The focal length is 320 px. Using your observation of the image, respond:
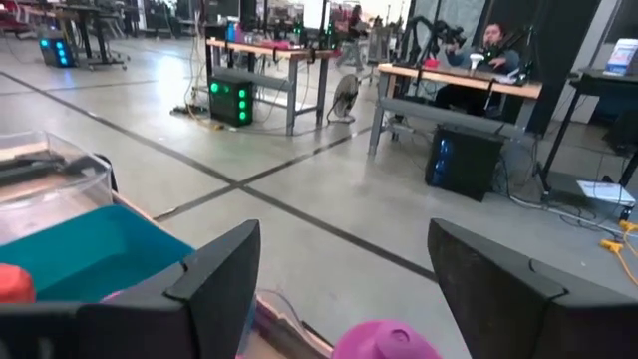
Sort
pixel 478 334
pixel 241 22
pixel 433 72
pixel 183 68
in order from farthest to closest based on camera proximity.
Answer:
1. pixel 183 68
2. pixel 241 22
3. pixel 433 72
4. pixel 478 334

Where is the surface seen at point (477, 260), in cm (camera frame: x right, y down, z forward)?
(3.9, 2.1, 7.9)

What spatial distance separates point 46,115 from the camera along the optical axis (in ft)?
10.511

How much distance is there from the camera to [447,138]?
95.94 inches

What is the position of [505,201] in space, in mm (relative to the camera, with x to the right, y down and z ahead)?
(1449, 195, 2478)

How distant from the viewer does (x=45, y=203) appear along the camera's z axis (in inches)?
14.48

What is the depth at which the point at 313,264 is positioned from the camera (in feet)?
5.468

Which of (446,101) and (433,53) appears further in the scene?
(433,53)

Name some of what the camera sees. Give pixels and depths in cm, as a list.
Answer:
- desk [461,77]: 243.6 cm

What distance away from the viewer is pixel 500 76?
2.507m

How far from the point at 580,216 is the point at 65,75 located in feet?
20.750

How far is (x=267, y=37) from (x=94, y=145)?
1.978 meters

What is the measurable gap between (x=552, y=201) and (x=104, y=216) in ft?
9.877

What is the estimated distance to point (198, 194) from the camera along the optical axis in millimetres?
2173

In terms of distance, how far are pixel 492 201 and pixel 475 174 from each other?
264 millimetres

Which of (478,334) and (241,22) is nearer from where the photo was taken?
(478,334)

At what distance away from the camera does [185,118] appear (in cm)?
354.4

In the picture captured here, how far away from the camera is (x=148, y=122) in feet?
10.914
